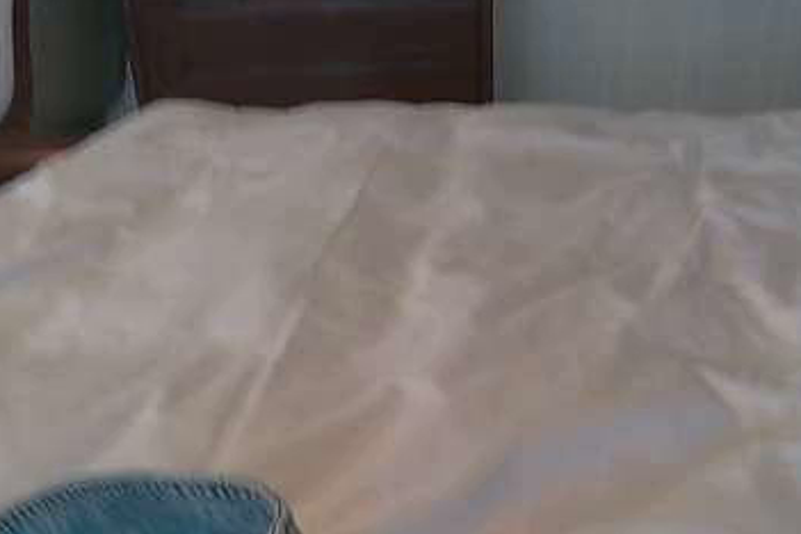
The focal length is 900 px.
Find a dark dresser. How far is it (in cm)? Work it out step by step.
Location: (368, 3)
Endpoints: (127, 9), (492, 5)
Apparent size = sqrt((492 - 127)^2 + (9 - 5)^2) = 365 px
True size: about 112.8 cm
Distance from the camera = focal length * true size / apparent size = 900 * 112.8 / 365 = 278.1 cm
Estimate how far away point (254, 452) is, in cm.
53.1
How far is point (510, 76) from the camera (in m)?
3.23
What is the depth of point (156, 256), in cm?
84.2
